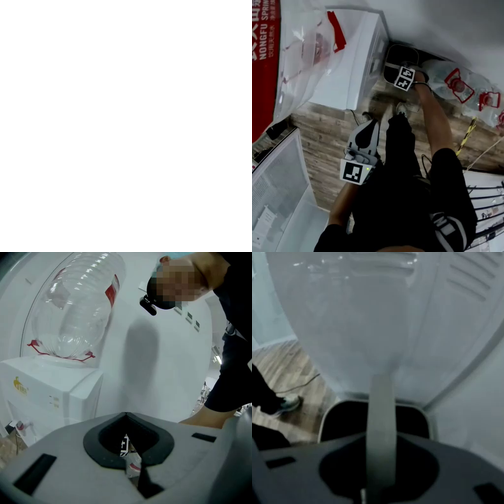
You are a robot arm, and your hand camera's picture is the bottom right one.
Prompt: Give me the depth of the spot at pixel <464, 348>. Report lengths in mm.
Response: The depth is 98 mm.

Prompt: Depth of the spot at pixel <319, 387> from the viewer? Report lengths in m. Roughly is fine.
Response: Somewhere near 0.60 m.

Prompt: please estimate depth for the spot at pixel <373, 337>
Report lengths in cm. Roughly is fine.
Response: 11 cm, roughly.

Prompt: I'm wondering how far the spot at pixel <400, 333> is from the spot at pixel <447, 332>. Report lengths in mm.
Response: Looks like 54 mm.

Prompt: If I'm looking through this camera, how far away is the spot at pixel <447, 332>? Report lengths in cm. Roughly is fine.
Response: That's 9 cm.

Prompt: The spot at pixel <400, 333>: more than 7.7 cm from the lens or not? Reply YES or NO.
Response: YES

